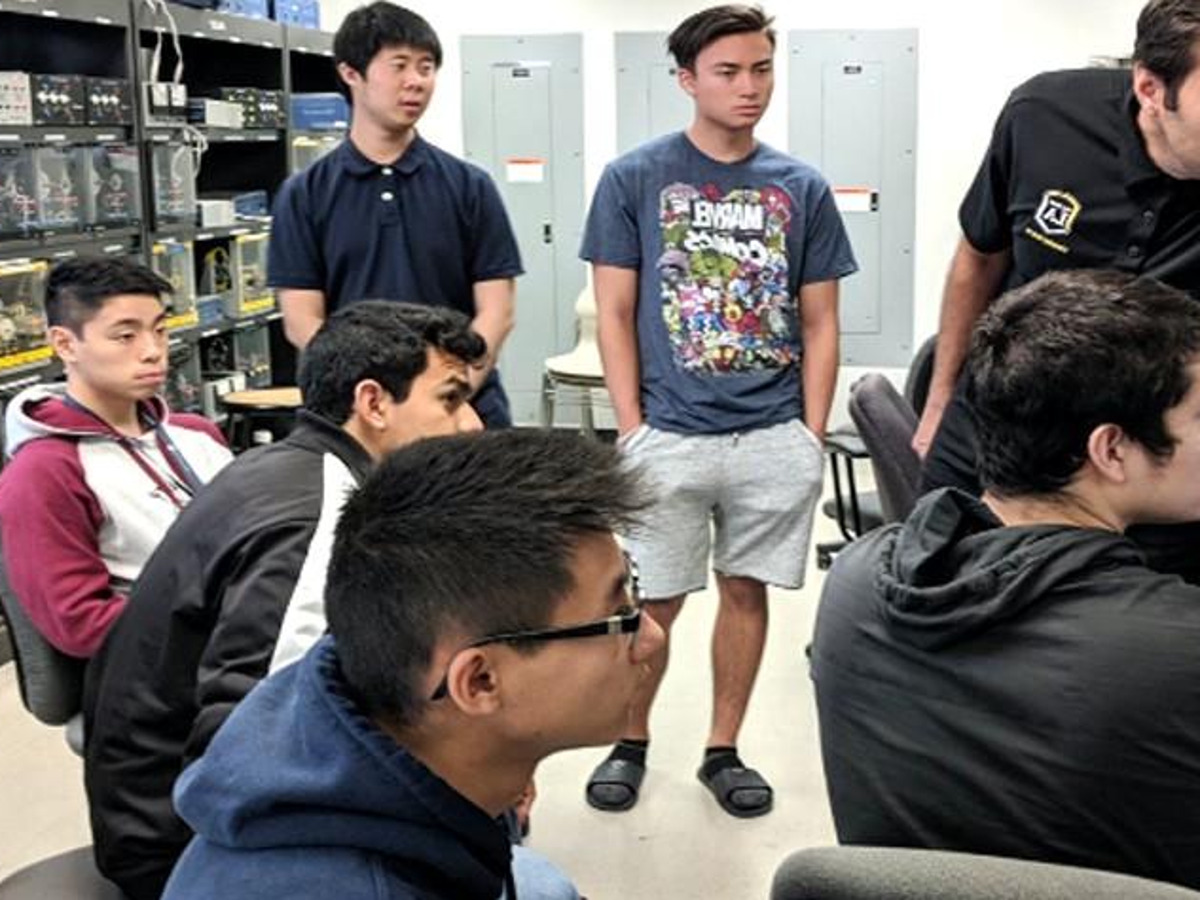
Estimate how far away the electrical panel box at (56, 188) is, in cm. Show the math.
Opposite edges: (51, 144), (61, 231)
Actual size: about 26.5 cm
Size in pixels = sqrt((61 - 51)^2 + (231 - 144)^2) = 88 px
Focal length: about 1570 px
Distance = focal length * actual size / size in pixels = 1570 * 26.5 / 88 = 472.8 cm
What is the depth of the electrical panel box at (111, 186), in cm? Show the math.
Opposite edges: (106, 144), (107, 229)
Actual size: about 27.2 cm
Size in pixels = sqrt((107 - 106)^2 + (229 - 144)^2) = 85 px
Distance = focal length * actual size / size in pixels = 1570 * 27.2 / 85 = 502.4 cm
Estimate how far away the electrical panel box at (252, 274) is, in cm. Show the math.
Opposite edges: (247, 232), (255, 314)
Actual size: about 32.3 cm
Size in pixels = sqrt((255 - 247)^2 + (314 - 232)^2) = 82 px
Distance = focal length * actual size / size in pixels = 1570 * 32.3 / 82 = 618.4 cm
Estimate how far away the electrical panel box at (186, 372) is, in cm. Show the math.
Opposite edges: (181, 342), (184, 412)
Actual size: about 25.0 cm
Size in pixels = sqrt((184 - 181)^2 + (412 - 342)^2) = 70 px
Distance = focal length * actual size / size in pixels = 1570 * 25.0 / 70 = 560.7 cm
